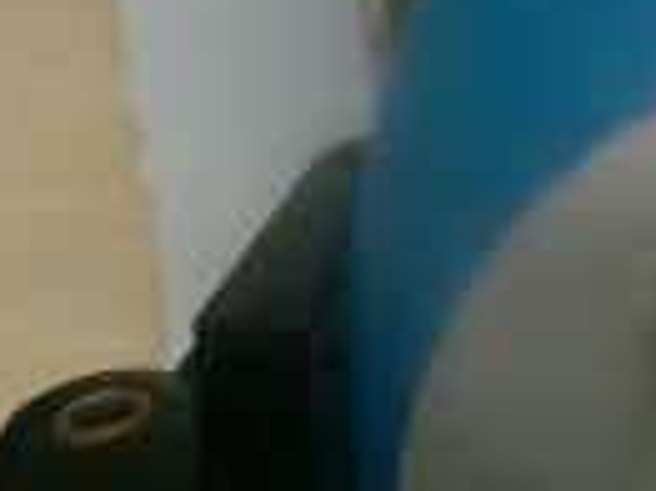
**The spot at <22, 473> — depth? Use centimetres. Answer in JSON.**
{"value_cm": 8.1}

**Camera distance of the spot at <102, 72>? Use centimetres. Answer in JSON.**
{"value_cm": 38.8}

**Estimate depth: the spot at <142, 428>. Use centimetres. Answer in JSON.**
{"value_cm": 8.4}

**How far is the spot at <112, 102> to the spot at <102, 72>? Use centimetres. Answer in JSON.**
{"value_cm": 1.0}

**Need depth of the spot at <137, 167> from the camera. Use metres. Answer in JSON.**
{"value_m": 0.388}

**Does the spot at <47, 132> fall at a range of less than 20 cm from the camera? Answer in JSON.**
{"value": false}

